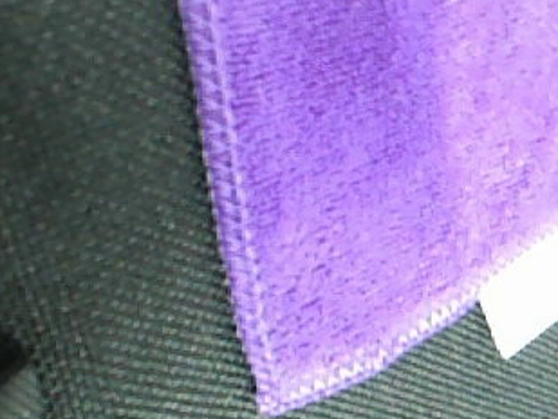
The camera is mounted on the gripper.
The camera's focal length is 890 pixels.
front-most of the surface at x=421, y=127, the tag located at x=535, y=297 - the surface at x=421, y=127
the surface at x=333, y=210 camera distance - 147 millimeters
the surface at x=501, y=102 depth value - 161 millimeters
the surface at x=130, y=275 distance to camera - 128 millimeters
